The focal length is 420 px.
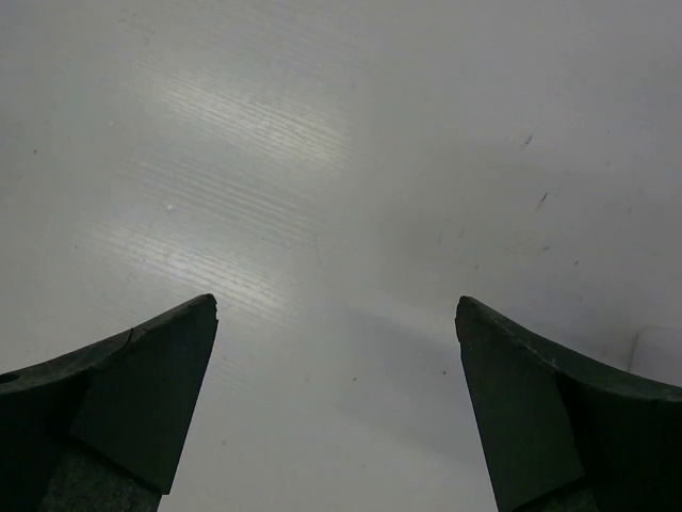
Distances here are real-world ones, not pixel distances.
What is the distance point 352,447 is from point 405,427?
0.039 meters

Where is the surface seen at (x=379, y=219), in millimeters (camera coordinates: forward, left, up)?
(263, -19, 22)

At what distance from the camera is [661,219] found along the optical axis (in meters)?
0.241

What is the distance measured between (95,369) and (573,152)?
0.844 ft

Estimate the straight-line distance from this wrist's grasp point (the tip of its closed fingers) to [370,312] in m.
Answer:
0.123

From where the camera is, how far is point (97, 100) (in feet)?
0.927

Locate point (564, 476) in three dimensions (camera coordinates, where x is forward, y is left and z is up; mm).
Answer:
(74, -38, -40)

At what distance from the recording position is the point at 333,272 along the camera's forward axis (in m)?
0.271

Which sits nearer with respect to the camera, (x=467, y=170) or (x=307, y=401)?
(x=467, y=170)

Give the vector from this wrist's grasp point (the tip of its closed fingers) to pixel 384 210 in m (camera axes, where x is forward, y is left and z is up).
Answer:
(0.113, -0.027, 0.045)

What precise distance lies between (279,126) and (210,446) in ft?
0.741

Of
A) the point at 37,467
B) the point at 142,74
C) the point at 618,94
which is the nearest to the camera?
the point at 37,467

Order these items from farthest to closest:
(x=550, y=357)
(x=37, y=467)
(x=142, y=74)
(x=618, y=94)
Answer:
(x=142, y=74) → (x=618, y=94) → (x=550, y=357) → (x=37, y=467)

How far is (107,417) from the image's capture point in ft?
0.276

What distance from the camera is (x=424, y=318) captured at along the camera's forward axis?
0.265 meters

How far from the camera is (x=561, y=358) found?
0.291 ft

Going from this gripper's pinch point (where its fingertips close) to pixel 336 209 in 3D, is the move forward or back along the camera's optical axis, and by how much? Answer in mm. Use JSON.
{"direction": "forward", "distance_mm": 117}

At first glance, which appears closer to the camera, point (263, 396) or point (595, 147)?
point (595, 147)

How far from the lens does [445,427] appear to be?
0.270 meters

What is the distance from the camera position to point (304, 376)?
0.918ft

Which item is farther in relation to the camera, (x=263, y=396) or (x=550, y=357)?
(x=263, y=396)

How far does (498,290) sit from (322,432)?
0.149m

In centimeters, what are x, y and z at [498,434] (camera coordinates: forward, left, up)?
(10.7, -3.8, -4.6)

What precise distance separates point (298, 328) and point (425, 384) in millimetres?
90

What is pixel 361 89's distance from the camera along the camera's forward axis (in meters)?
0.258

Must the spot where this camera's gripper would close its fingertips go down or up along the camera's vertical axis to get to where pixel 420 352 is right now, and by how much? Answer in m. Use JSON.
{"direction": "down", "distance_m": 0.045}

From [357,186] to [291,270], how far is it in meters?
0.069
